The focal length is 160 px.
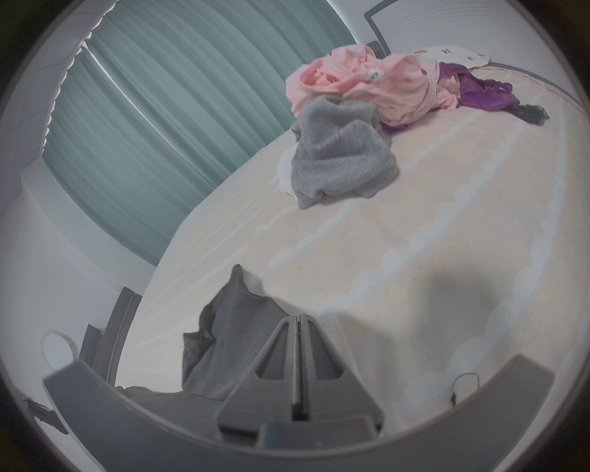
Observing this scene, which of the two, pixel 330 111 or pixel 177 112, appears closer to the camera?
pixel 330 111

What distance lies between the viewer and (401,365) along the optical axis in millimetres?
63

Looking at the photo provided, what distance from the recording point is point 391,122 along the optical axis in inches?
7.32

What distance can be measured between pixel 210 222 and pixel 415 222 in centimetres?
52.3

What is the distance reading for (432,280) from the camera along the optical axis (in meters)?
0.080

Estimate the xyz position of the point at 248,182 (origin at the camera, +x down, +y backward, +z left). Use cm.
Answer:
(-17.9, -50.6, 15.7)

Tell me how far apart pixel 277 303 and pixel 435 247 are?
136 mm

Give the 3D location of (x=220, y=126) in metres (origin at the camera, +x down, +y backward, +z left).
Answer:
(-0.833, -0.996, 0.566)

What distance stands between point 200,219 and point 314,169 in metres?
0.641

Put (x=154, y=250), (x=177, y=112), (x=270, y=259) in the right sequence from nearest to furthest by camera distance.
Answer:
(x=270, y=259) < (x=177, y=112) < (x=154, y=250)

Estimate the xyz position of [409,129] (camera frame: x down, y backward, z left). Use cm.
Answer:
(-16.4, -18.5, -17.8)

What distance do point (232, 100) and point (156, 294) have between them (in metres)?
1.276

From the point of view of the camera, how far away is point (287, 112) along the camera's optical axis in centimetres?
103.1

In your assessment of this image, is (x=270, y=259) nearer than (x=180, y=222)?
Yes

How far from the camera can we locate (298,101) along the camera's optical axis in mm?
182

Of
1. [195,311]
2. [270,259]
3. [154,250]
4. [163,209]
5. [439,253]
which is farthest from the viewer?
[154,250]

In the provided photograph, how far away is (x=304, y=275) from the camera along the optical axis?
5.62 inches

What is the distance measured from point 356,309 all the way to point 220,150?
55.55 inches

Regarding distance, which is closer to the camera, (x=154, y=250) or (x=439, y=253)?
(x=439, y=253)

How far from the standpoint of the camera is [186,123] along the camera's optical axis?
36.13 inches

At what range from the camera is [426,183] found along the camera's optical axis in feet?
0.398

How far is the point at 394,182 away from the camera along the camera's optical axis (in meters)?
0.147

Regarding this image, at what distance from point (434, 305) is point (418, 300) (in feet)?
0.035
